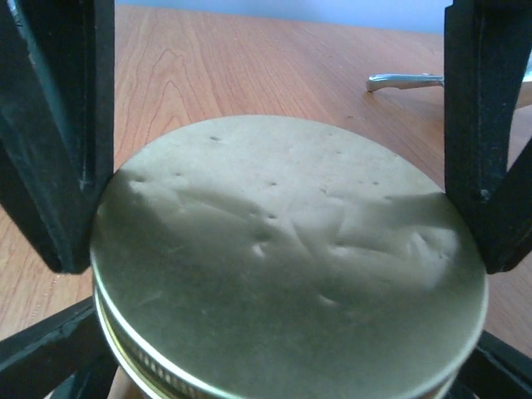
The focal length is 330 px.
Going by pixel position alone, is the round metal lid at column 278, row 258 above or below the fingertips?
above

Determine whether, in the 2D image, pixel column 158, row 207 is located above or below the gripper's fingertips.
above

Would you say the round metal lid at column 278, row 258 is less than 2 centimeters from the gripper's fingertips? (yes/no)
no

